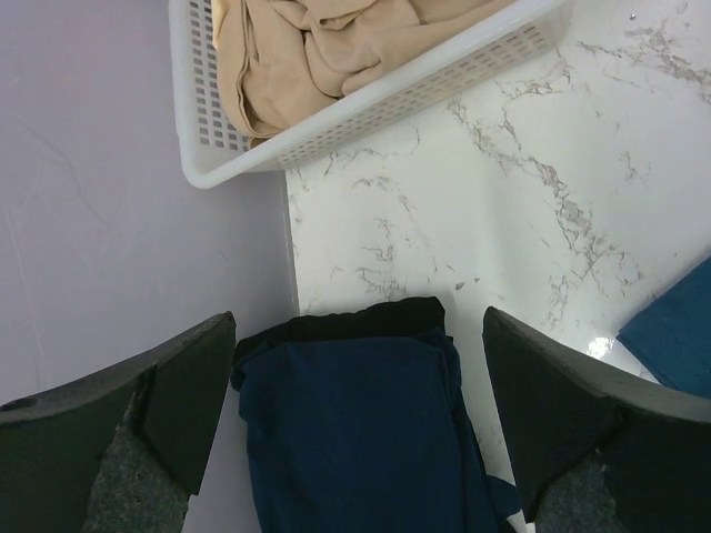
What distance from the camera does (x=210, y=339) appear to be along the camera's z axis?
12.7cm

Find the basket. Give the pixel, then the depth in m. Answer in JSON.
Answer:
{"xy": [367, 122], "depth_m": 0.351}

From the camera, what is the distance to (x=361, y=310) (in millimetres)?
365

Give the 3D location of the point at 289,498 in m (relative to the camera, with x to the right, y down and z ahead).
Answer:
(-0.062, 0.197, 0.371)

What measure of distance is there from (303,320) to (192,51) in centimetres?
27.7

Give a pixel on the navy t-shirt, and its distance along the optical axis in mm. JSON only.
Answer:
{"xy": [356, 444], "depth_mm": 324}

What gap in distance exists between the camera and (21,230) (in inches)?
12.07

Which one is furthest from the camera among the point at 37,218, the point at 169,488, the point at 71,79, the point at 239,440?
the point at 239,440

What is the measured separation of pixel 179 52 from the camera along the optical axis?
405 mm

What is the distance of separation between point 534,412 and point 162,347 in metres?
0.095

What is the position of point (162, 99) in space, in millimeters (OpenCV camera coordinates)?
(-193, -164, 419)

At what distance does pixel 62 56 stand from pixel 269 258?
0.248 meters

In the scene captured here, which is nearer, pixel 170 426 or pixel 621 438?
pixel 621 438

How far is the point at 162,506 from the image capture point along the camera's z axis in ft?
0.318

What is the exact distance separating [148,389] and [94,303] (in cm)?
29.5

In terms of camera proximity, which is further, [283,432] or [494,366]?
[283,432]

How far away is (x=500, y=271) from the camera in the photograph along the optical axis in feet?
1.050

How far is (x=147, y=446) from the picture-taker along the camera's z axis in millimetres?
90

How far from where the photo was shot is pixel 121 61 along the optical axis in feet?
1.282
